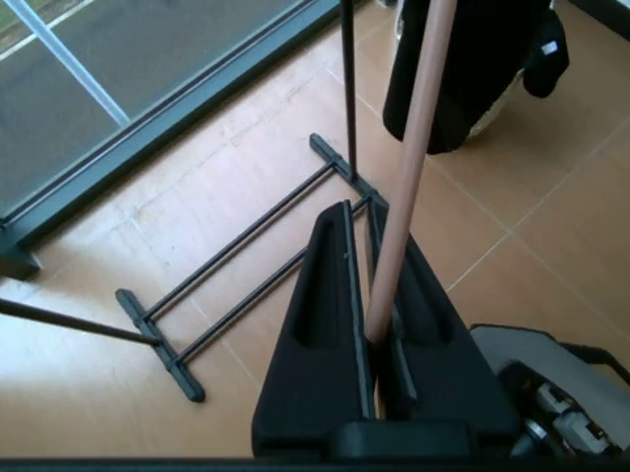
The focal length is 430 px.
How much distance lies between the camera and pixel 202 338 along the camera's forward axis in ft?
3.884

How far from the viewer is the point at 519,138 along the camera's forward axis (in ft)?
4.325

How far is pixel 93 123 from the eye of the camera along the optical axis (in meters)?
1.272

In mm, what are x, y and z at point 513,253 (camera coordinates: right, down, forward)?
(567, 50, 1201)

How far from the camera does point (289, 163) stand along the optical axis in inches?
53.10

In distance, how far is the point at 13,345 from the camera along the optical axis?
1.242 meters

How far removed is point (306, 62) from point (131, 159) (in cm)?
66.0

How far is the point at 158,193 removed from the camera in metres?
1.346

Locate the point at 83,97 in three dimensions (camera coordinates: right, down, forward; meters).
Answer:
(-0.637, -0.382, 1.182)

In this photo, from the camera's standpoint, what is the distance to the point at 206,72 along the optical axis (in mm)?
1398

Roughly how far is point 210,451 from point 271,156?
2.820 ft

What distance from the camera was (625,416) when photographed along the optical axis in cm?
81.4

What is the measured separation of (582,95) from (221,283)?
4.225ft

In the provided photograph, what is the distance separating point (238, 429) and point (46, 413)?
1.751ft

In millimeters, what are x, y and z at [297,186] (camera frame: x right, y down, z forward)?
(-55, -151, 1302)

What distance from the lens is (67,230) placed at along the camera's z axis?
4.379ft

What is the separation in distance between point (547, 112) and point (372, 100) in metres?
0.564

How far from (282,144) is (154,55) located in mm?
448
